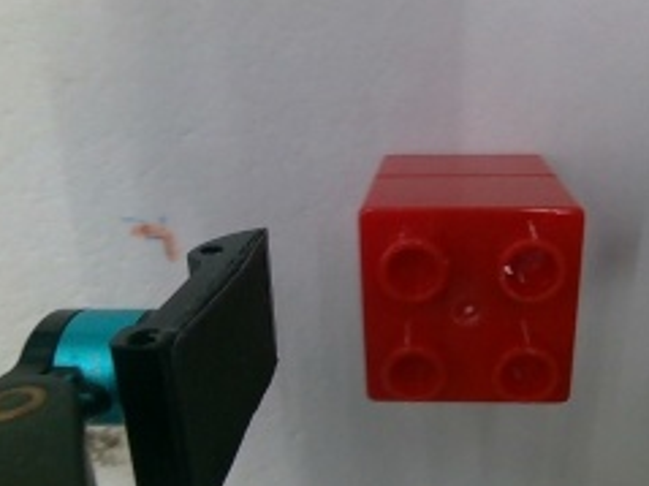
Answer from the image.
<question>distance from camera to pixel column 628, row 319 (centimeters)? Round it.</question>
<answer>Approximately 12 cm.</answer>
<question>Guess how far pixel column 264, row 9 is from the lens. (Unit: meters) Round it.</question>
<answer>I'd say 0.12 m.</answer>
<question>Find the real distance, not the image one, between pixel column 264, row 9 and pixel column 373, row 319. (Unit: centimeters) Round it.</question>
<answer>approx 7 cm</answer>
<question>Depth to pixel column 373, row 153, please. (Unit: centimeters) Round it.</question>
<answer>Depth: 12 cm.</answer>
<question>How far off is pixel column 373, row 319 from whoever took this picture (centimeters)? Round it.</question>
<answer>Roughly 9 cm from the viewpoint.</answer>
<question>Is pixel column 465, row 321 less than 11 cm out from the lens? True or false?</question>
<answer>true</answer>
